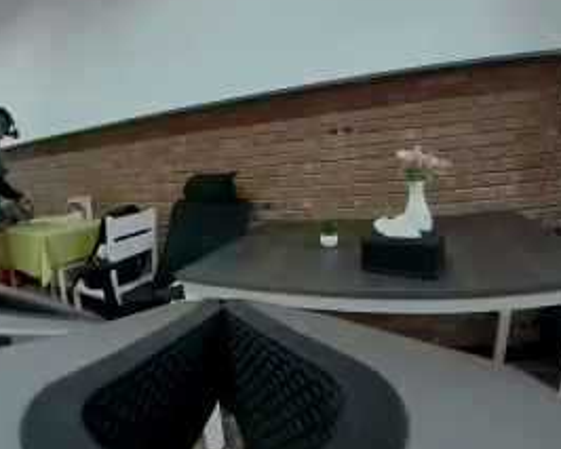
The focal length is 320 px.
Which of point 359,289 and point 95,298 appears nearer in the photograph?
point 359,289

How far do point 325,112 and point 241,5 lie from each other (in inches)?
28.18

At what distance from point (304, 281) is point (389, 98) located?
3.273 feet

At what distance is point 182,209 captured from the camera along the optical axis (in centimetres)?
163.1

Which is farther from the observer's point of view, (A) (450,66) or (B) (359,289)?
(A) (450,66)

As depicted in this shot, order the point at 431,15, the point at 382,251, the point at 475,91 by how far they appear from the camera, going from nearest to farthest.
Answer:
1. the point at 382,251
2. the point at 431,15
3. the point at 475,91

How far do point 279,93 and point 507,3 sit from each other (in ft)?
3.756

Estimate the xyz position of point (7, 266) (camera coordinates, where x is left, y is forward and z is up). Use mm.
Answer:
(1690, 1624, -367)

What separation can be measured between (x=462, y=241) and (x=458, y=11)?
37.61 inches

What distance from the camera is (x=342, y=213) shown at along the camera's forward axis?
5.214ft

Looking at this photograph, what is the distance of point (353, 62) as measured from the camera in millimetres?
1288

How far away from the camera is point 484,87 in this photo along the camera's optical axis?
126.8 cm

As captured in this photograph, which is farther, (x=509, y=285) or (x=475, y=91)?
(x=475, y=91)

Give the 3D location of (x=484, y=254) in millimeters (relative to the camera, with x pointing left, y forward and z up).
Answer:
(-610, 922, -111)

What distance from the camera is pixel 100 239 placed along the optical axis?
4.972ft

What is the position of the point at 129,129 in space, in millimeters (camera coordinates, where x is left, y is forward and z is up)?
(987, 1861, 594)

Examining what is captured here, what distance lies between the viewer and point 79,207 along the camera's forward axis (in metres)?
2.059

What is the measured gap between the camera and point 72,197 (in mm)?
2155

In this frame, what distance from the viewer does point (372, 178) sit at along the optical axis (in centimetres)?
151.1

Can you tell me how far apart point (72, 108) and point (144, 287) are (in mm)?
1357

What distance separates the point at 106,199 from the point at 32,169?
1027 millimetres

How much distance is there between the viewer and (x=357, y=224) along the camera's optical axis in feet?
4.903

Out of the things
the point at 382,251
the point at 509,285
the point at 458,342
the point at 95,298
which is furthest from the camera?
the point at 95,298
